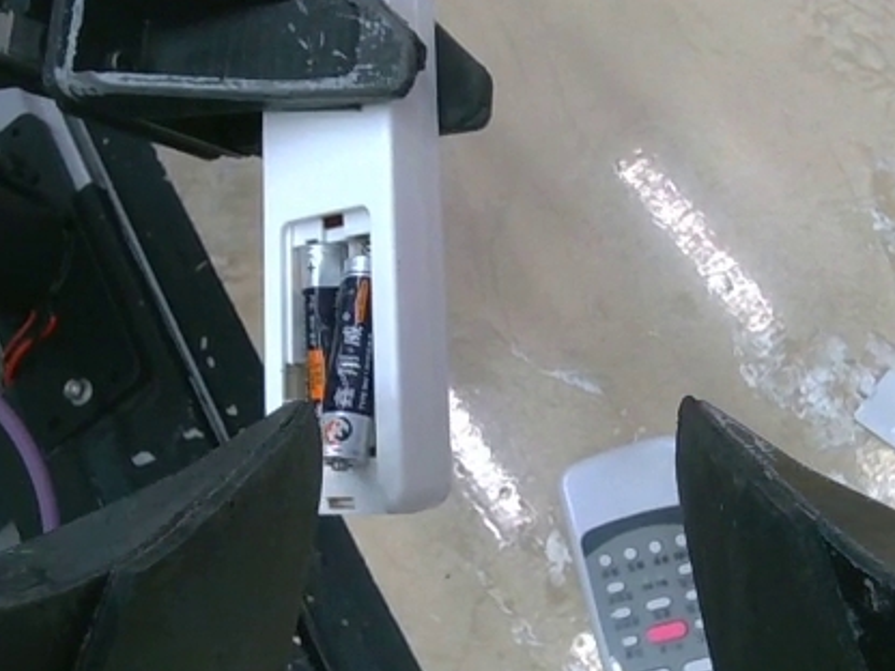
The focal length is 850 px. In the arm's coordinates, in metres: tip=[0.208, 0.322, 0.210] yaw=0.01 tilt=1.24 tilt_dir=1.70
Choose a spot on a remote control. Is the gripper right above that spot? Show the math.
Remote control: at (622, 491)
Where the gripper would land: (654, 524)
Offset right in the image ≈ -0.012 m
Offset up in the image ≈ 0.013 m
Image right, in the arm's axes = (cos(yaw), sin(yaw)) = (cos(0.01), sin(0.01)) = (1.000, 0.010)
Image up, in the arm's axes = (-sin(yaw), cos(yaw)) = (-0.010, 1.000)
Move = offset right · image right + offset up · image up = -0.012 · (1.000, 0.010) + 0.013 · (-0.010, 1.000) = (-0.012, 0.013) m
New position = tip + move = (0.208, 0.322) + (-0.012, 0.013) = (0.196, 0.335) m
Distance to move = √((-0.012)² + 0.013²) = 0.018 m
Lined up (within 0.02 m)? 0.018 < 0.02, so yes
